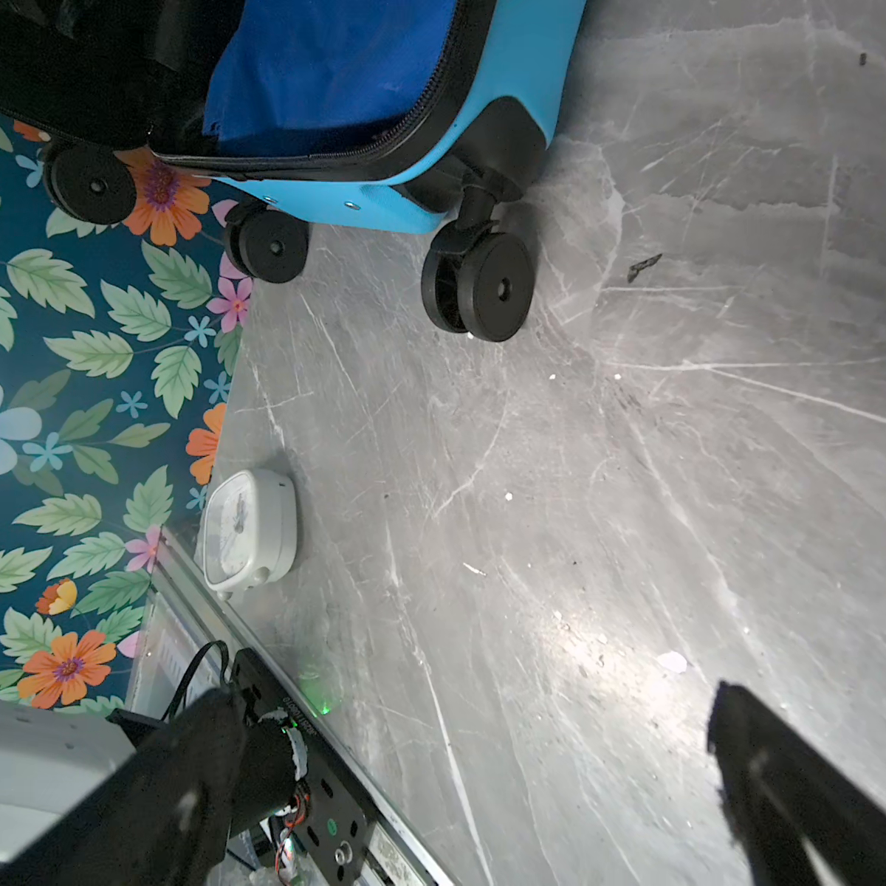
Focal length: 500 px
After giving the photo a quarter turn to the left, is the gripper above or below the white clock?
Above
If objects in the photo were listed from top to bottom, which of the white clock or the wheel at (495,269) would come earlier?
The wheel
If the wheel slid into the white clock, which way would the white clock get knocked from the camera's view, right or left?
Left
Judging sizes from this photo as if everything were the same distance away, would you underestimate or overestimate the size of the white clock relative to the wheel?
Underestimate
